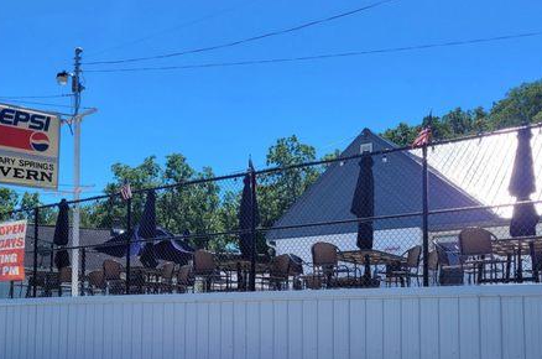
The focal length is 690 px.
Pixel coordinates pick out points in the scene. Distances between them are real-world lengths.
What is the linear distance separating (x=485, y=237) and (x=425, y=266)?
33.3 inches

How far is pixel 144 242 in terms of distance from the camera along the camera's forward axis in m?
11.1

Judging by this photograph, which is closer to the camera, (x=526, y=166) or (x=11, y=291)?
(x=526, y=166)

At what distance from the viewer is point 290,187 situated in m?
29.2

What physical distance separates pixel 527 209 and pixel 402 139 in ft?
111

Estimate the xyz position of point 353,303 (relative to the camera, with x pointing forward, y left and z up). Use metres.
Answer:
(8.32, -0.99, -1.50)

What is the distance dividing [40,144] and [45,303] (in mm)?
4134

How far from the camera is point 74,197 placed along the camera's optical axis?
518 inches

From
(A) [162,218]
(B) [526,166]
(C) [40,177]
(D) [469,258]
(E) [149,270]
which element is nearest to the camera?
(B) [526,166]

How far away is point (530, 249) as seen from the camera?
26.5 feet

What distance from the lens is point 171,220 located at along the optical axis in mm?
26621

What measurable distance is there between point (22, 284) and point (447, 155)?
11.8 meters

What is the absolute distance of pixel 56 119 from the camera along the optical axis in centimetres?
1477

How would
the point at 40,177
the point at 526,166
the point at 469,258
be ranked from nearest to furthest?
the point at 526,166
the point at 469,258
the point at 40,177

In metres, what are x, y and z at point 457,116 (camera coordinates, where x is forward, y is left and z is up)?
(53.82, -14.44, 4.84)

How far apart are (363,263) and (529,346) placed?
3114 millimetres

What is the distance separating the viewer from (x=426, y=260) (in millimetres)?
8081

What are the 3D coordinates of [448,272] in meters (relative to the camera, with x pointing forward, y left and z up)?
(10.39, -2.68, -1.41)

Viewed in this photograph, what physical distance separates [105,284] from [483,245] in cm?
734

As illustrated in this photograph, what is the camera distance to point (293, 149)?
37.6 m

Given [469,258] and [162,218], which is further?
[162,218]

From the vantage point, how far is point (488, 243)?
8.19 m

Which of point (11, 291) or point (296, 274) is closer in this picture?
point (296, 274)
